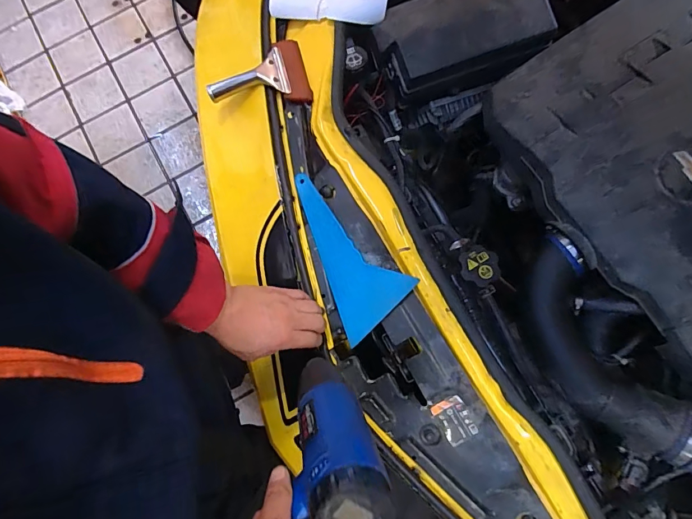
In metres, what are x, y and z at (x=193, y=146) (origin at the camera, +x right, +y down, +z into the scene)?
(-0.608, -0.449, 1.609)

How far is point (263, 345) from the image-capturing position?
1.653ft

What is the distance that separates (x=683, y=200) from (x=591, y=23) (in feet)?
1.043

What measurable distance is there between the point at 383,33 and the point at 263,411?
0.660 metres

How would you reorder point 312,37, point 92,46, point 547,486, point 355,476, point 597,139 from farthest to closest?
point 92,46
point 312,37
point 597,139
point 547,486
point 355,476

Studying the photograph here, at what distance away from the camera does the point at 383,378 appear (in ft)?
1.947

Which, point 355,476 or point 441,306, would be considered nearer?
point 355,476

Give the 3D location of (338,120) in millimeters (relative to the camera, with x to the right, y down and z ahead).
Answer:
(-12, -230, 669)

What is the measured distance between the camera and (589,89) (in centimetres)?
60.6

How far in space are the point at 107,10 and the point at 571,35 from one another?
2.064 meters

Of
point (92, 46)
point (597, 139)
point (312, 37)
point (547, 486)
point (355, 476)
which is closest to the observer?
point (355, 476)

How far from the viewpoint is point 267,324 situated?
0.500 metres

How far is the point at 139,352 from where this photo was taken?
280 mm

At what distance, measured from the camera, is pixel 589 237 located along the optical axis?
582mm

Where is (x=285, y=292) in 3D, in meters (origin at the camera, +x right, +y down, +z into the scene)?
(-0.083, 0.045, 0.557)

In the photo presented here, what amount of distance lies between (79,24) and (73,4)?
5.24 inches

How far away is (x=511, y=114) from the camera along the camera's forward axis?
0.638m

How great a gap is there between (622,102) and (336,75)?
436 mm

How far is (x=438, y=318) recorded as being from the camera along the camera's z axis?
56.7 centimetres

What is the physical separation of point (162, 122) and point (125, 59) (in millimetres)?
410

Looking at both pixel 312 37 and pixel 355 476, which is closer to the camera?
pixel 355 476

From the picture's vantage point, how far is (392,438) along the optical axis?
1.878 feet

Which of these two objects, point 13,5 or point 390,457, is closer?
point 390,457
